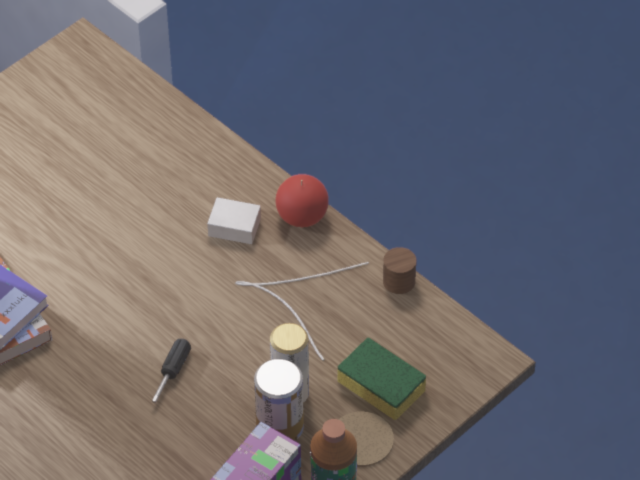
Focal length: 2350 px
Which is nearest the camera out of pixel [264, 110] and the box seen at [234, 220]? the box seen at [234, 220]
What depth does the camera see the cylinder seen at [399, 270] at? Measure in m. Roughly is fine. 3.4 m
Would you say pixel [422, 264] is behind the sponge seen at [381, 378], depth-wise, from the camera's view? yes
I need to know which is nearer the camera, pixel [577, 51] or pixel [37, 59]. pixel [37, 59]
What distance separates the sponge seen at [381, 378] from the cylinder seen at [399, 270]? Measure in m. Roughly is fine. 0.2 m
